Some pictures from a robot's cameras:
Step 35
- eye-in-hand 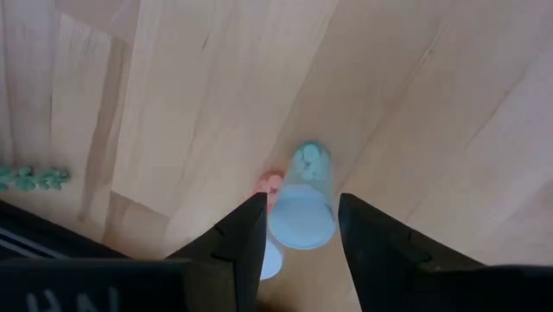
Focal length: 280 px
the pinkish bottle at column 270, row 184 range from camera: 6.8 inches
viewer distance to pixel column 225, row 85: 6.2 inches
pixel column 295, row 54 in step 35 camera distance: 5.6 inches
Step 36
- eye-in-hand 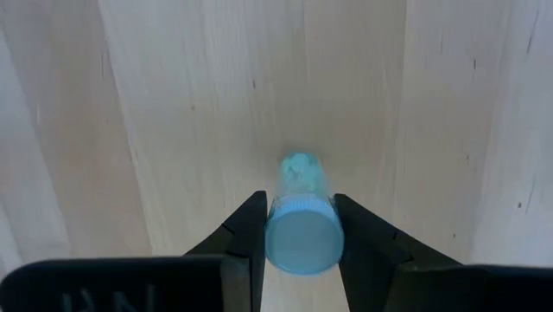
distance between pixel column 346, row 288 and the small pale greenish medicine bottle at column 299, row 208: 1.2 inches
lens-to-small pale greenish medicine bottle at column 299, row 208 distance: 3.3 inches
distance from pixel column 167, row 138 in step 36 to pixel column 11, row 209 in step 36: 4.0 inches
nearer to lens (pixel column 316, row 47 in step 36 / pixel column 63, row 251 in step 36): pixel column 316, row 47 in step 36
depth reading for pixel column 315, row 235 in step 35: 4.2 inches
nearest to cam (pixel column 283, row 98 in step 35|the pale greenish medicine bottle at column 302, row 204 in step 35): the pale greenish medicine bottle at column 302, row 204 in step 35
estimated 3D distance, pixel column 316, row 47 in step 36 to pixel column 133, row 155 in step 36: 4.3 inches
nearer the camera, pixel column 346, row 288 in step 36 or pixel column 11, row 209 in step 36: pixel column 346, row 288 in step 36
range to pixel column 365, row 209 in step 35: 3.5 inches
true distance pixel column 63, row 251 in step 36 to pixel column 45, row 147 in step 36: 2.5 inches
